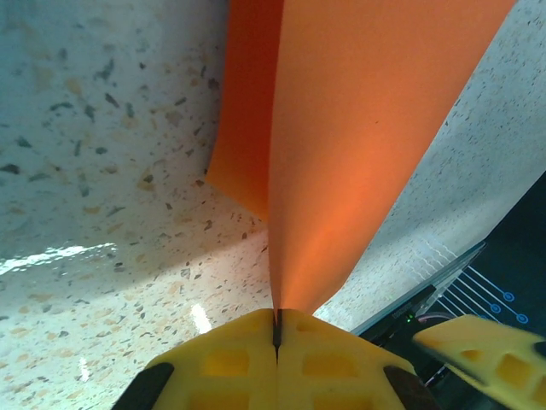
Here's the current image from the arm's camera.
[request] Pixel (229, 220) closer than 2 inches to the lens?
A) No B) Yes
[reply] A)
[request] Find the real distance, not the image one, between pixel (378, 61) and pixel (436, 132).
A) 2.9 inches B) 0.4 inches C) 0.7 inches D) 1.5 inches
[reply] A)
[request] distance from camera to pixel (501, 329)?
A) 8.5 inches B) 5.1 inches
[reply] B)
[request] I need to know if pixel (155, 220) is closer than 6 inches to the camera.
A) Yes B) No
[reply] A)
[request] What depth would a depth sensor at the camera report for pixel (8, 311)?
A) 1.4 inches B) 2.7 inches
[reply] B)
